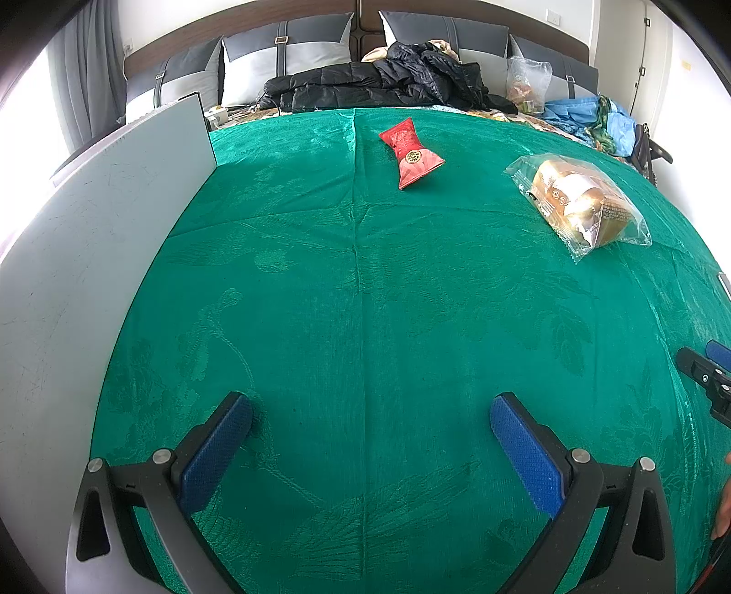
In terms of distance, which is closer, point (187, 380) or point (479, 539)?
point (479, 539)

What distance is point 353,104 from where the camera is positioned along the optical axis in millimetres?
632

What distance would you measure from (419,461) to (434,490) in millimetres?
13

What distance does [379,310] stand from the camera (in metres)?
0.138

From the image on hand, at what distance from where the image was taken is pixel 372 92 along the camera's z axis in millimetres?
656

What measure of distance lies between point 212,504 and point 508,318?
0.545 ft

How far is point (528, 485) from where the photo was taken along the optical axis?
66 millimetres

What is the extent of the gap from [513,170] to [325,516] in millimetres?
273

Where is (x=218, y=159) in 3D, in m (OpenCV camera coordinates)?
(-0.186, -0.191, 0.272)

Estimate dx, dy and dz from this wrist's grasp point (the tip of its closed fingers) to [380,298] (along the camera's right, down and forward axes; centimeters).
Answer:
(0.6, -4.2, 1.2)

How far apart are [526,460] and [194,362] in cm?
14.9

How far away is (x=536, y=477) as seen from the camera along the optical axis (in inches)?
2.49

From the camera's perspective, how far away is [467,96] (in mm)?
651

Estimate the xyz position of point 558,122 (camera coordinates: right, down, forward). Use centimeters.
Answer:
(79.5, -79.9, 76.3)

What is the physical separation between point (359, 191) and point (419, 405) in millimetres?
167

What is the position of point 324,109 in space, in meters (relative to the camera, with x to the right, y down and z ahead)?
(-0.122, -0.565, 0.620)

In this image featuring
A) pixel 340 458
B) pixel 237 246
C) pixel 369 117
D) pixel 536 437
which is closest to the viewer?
pixel 536 437

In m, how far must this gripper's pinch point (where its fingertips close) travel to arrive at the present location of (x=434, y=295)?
0.058

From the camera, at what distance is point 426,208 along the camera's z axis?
0.628 ft

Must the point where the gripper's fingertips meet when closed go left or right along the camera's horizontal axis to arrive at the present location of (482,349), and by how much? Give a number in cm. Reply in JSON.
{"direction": "right", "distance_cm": 5.4}

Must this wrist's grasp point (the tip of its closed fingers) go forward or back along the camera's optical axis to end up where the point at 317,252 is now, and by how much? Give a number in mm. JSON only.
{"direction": "forward", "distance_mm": 33}

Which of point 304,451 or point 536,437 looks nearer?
point 536,437

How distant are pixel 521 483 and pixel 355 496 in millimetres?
68

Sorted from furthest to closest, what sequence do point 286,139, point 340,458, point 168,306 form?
point 286,139
point 168,306
point 340,458

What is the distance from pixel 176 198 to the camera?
0.189 meters

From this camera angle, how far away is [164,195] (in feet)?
0.563

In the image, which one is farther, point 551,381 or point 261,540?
point 551,381
